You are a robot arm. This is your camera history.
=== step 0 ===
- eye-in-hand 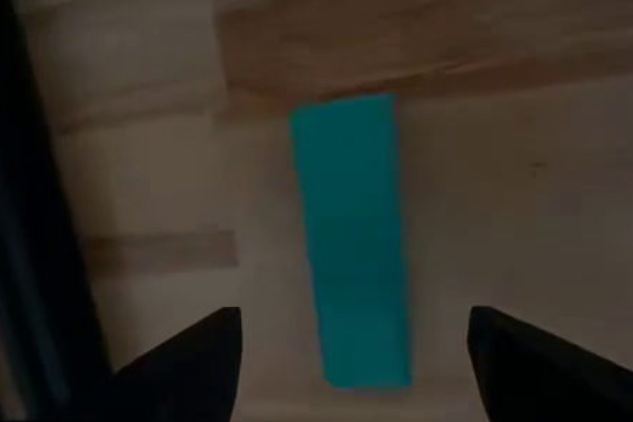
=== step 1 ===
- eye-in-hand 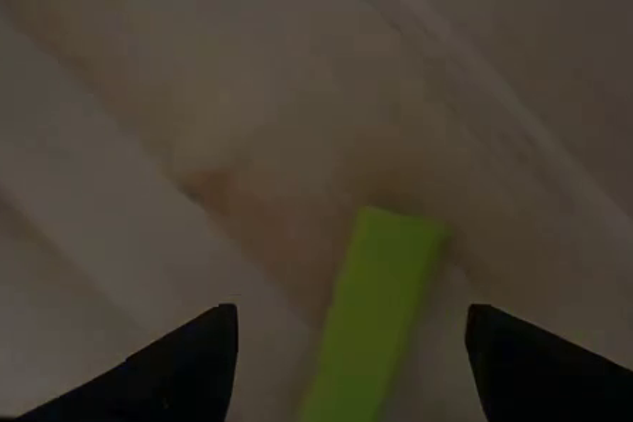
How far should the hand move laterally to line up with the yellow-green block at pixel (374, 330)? Right: 0.010 m.
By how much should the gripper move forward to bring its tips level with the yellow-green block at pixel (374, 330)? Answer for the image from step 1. 0.039 m.
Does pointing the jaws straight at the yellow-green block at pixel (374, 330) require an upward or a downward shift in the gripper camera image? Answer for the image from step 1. Down.
